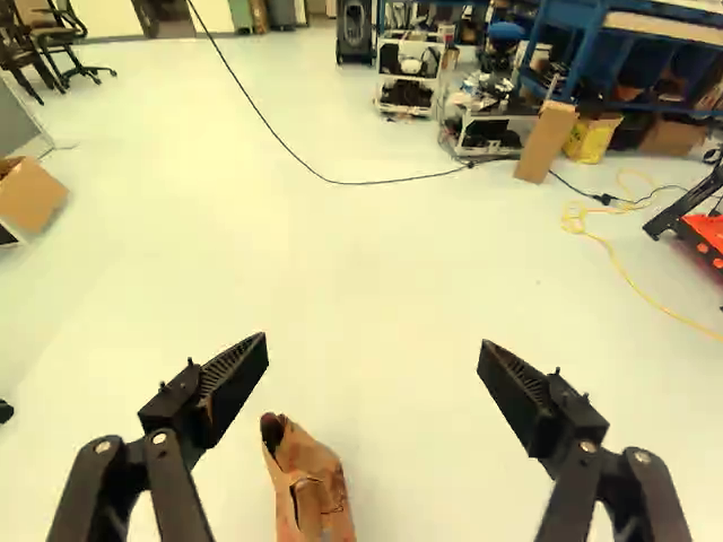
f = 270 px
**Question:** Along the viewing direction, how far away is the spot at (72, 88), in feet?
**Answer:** About 10.3 ft.

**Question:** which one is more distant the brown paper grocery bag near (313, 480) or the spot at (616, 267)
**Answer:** That would be the spot at (616, 267).

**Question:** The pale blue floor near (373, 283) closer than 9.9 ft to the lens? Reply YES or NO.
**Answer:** YES.

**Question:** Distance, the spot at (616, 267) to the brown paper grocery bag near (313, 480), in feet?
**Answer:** My estimate is 5.5 ft.

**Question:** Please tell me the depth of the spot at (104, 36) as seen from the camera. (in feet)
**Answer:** It's about 15.2 ft away.

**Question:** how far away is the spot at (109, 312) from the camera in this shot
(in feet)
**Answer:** That's 3.7 ft.

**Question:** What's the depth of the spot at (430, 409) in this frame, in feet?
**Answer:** About 3.0 ft from the camera.

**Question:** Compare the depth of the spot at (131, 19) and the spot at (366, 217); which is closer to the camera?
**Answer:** I'd say the spot at (366, 217).

